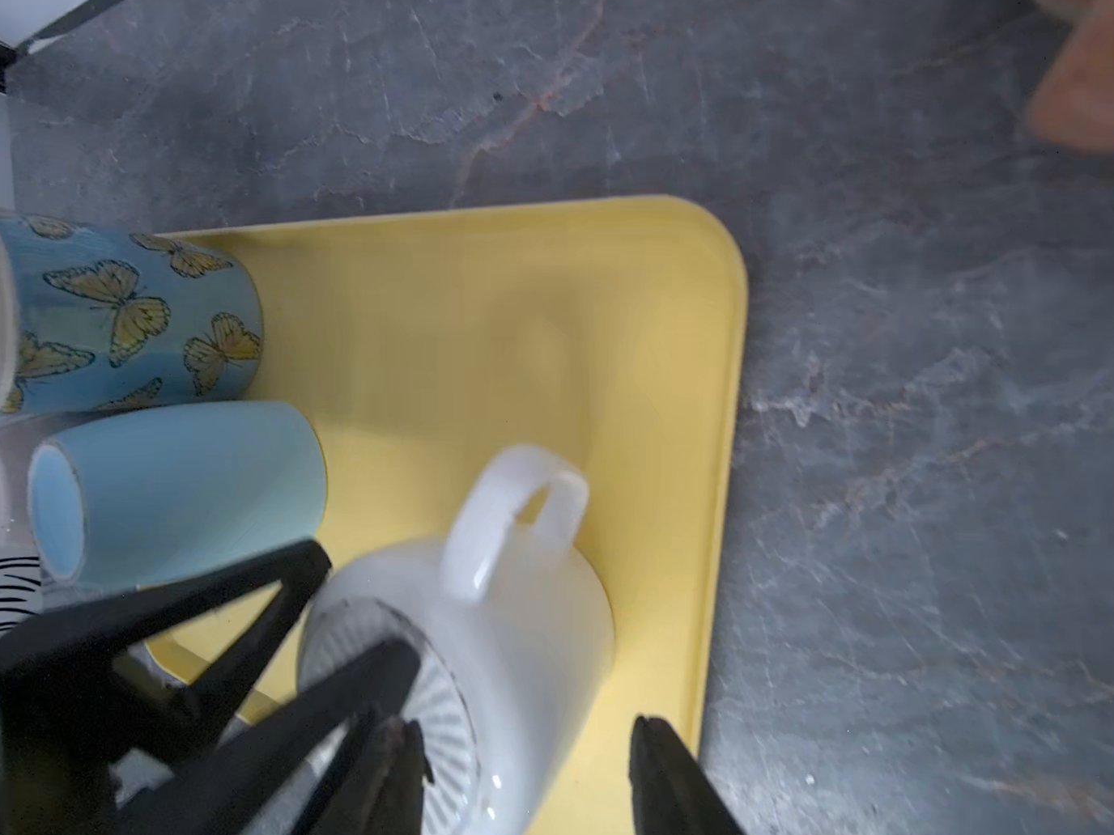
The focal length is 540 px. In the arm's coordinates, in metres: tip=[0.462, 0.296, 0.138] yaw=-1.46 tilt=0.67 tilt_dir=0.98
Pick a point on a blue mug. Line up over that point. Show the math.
Blue mug: at (103, 305)
Spot straight below the gripper: (689, 567)
Offset right in the image ≈ -0.236 m
Offset up in the image ≈ 0.098 m
Image right, in the arm's axes = (cos(yaw), sin(yaw)) = (cos(-1.46), sin(-1.46)) = (0.111, -0.994)
Image up, in the arm's axes = (-sin(yaw), cos(yaw)) = (0.994, 0.111)
Move = offset right × image right + offset up × image up = -0.236 × (0.111, -0.994) + 0.098 × (0.994, 0.111) = (0.071, 0.245) m
New position = tip + move = (0.462, 0.296) + (0.071, 0.245) = (0.533, 0.541) m
Length of the move = √(0.071² + 0.245²) = 0.255 m
Lined up to begin with (within 0.02 m)? 0.255 ≥ 0.02, so no
